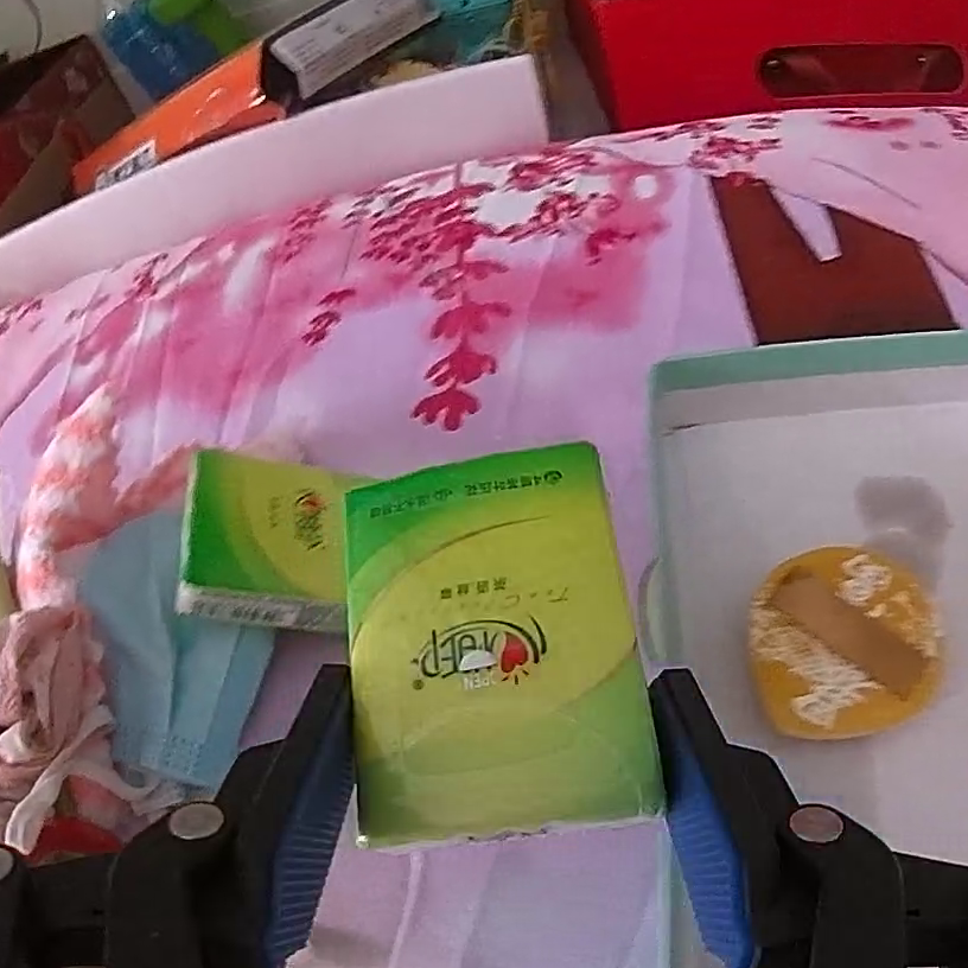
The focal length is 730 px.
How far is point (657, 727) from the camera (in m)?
0.106
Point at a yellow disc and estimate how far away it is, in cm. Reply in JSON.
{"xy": [816, 695], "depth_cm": 15.5}
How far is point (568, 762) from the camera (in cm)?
9.9
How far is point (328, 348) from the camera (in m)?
0.287
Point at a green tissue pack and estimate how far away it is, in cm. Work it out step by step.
Location: (500, 695)
Endpoints: (351, 663), (632, 628)
Span in the image = √((632 - 351)² + (663 - 628)²) = 283 px
Real span ≈ 4.4 cm
Depth = focal length × real span / span in the image = 730 × 4.4 / 283 = 11.3 cm
